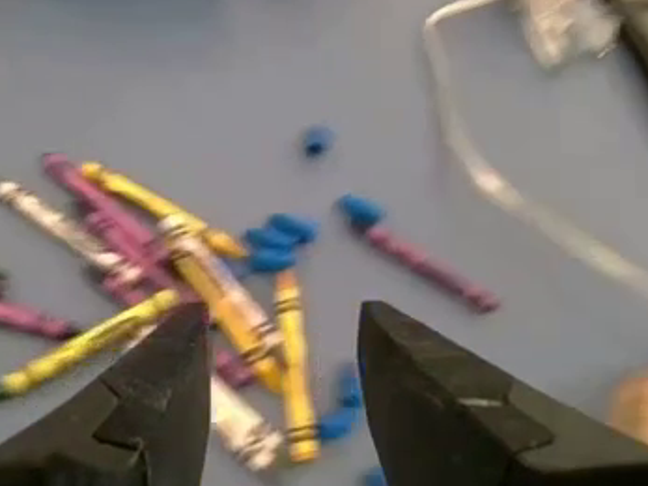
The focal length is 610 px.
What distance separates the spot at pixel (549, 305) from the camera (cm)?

37.0

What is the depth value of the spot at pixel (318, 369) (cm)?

29.3

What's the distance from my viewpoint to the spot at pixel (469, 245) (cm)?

36.8

